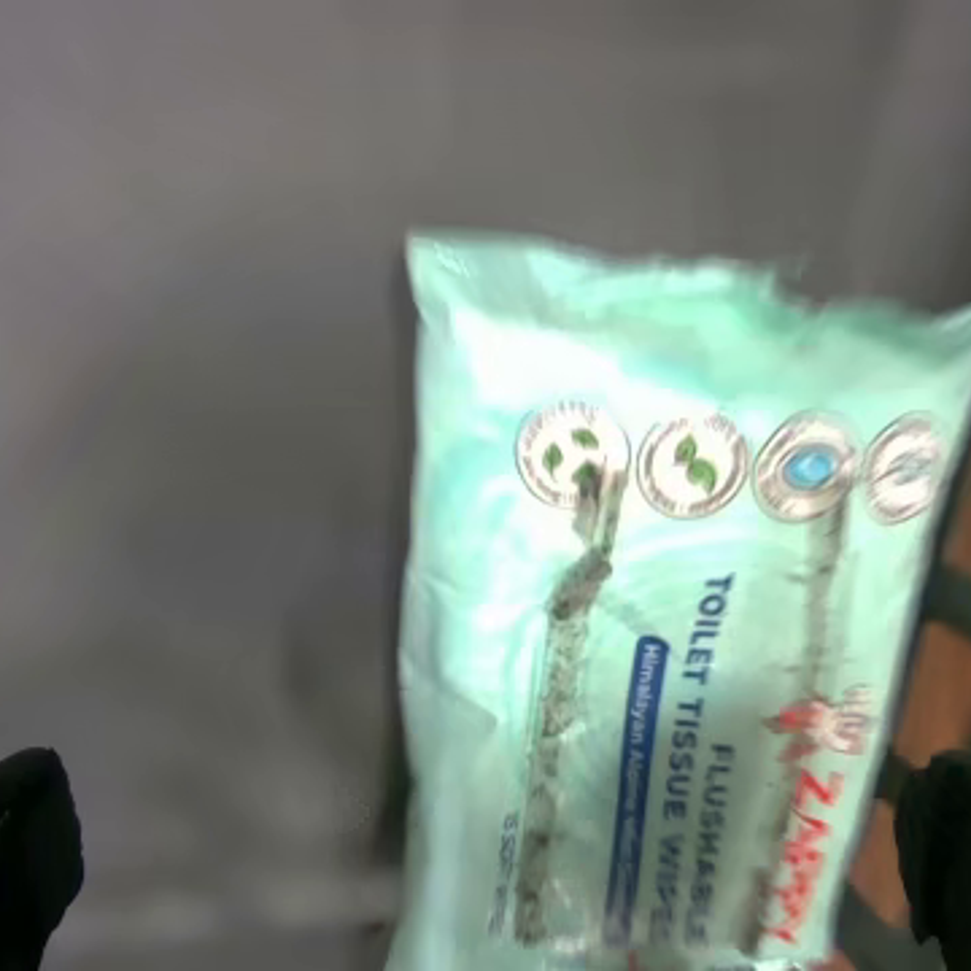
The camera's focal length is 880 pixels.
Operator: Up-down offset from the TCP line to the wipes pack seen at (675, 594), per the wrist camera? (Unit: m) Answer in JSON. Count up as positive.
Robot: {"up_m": 0.005}
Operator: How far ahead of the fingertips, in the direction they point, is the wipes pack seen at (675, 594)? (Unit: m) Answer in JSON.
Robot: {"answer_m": 0.033}
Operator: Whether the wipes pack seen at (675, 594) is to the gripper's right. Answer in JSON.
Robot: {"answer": true}
